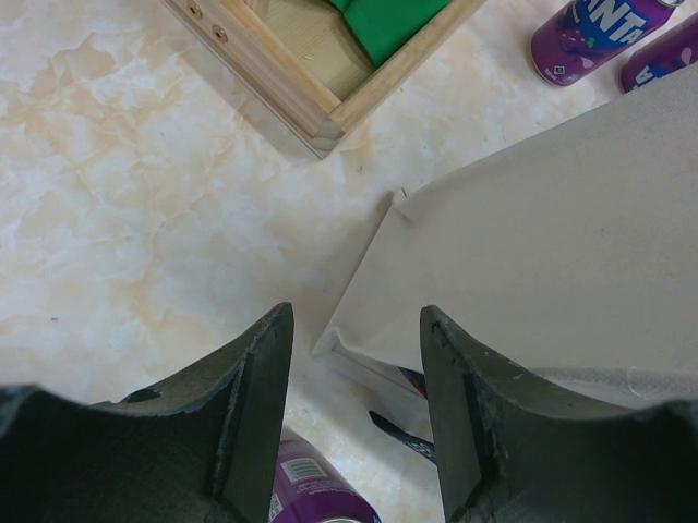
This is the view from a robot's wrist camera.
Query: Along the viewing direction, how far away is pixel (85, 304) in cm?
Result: 26.2 cm
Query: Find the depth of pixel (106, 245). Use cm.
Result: 27.1 cm
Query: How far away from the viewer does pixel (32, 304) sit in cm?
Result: 25.2 cm
